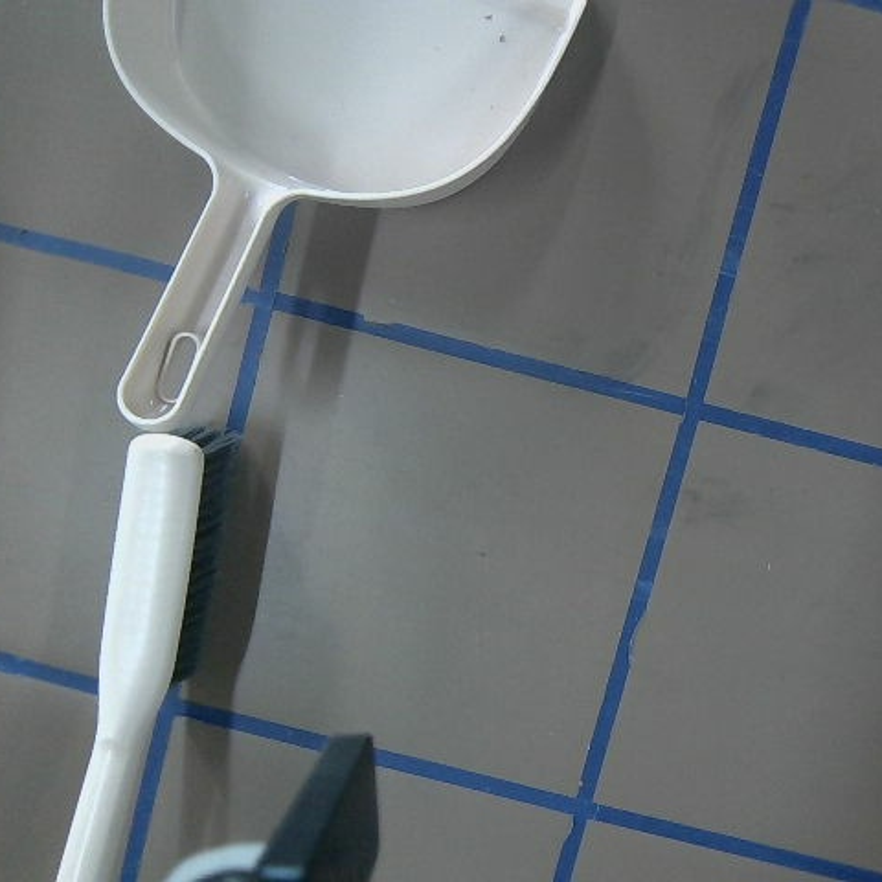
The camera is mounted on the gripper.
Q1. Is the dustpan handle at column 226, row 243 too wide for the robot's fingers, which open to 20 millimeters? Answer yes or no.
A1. yes

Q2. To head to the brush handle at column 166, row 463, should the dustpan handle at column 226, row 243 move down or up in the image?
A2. down

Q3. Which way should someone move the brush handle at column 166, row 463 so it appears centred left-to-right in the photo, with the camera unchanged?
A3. right

